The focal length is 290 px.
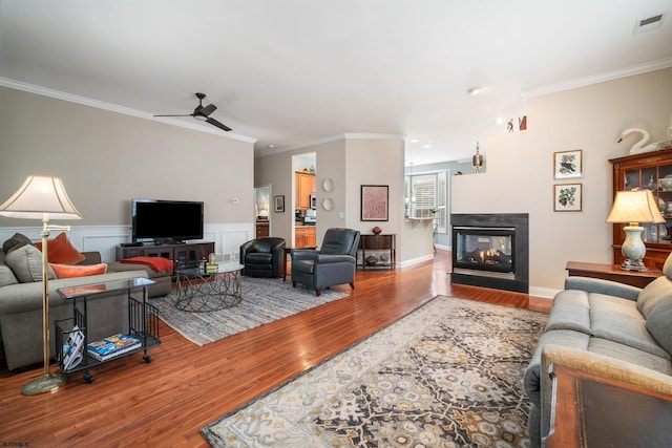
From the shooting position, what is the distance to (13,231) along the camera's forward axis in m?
3.90

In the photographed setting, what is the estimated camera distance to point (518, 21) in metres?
2.65

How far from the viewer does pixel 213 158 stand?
595 centimetres

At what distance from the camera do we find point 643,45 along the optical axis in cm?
305

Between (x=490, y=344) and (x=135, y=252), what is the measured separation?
489cm

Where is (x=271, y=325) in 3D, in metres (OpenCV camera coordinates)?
(-0.68, 1.07, 3.05)

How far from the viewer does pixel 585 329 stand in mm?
1679

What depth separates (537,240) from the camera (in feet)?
13.7

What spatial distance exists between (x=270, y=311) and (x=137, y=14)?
10.4 ft

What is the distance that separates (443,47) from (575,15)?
1103 millimetres

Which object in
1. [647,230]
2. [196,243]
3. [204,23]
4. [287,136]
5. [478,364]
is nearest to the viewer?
[478,364]

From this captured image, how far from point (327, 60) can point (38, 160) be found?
4187mm

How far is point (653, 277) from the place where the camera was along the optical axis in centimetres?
266

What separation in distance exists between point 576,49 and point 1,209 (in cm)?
519

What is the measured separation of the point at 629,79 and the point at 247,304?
5.48 meters

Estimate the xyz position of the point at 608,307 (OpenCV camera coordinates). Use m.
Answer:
(1.90, 0.59, 2.04)

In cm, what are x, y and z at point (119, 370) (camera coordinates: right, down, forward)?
(-161, 109, 217)

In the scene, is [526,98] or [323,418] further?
[526,98]

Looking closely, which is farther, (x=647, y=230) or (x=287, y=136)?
(x=287, y=136)

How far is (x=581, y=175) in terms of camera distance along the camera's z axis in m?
3.84

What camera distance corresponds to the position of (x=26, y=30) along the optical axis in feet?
9.11

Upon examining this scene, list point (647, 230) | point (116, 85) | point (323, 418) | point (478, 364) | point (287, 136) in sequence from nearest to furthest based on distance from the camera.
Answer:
point (323, 418) < point (478, 364) < point (647, 230) < point (116, 85) < point (287, 136)

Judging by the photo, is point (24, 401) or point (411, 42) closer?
point (24, 401)
